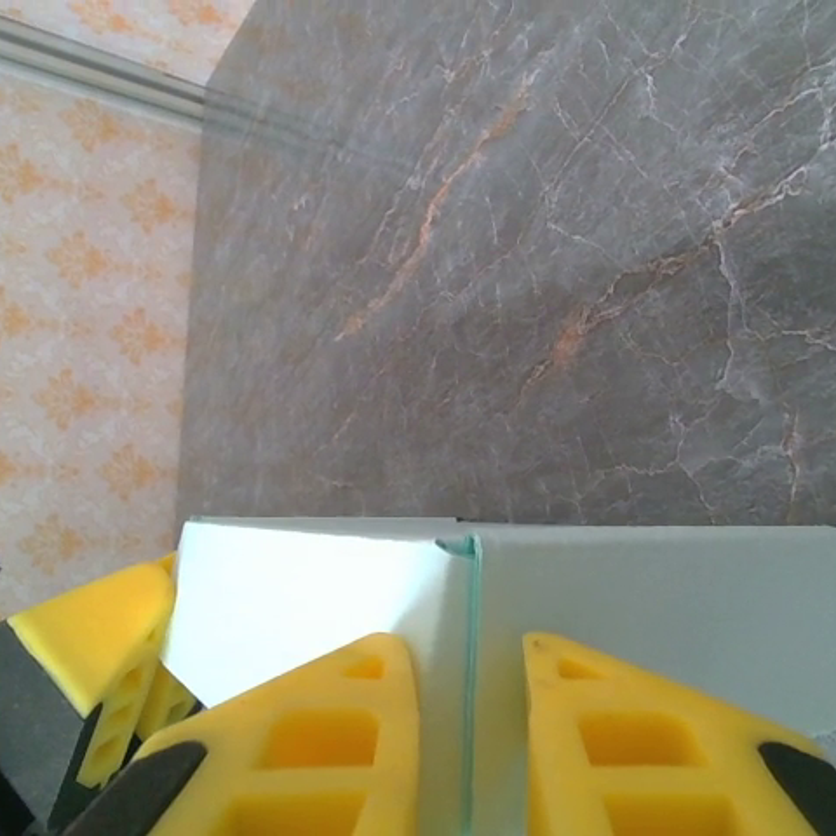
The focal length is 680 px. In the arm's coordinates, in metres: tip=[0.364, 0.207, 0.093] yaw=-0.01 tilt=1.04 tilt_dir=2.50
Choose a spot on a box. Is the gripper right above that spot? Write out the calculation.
Box: at (667, 594)
Spot straight below the gripper: (808, 598)
Offset right in the picture ≈ 0.006 m (measured parallel to the ground, though from here the point appears left of the landing spot)
Offset up in the picture ≈ 0.007 m
Picture right, in the arm's axes = (cos(yaw), sin(yaw)) = (cos(-0.01), sin(-0.01)) = (1.000, -0.010)
Picture up, in the arm's axes = (-sin(yaw), cos(yaw)) = (0.010, 1.000)
Move = offset right × picture right + offset up × picture up = 0.006 × (1.000, -0.010) + 0.007 × (0.010, 1.000) = (0.006, 0.007) m
Target = tip + move = (0.364, 0.207) + (0.006, 0.007) = (0.370, 0.214) m
Distance to move = √(0.006² + 0.007²) = 0.009 m
Lined up (within 0.02 m)? 0.009 < 0.02, so yes
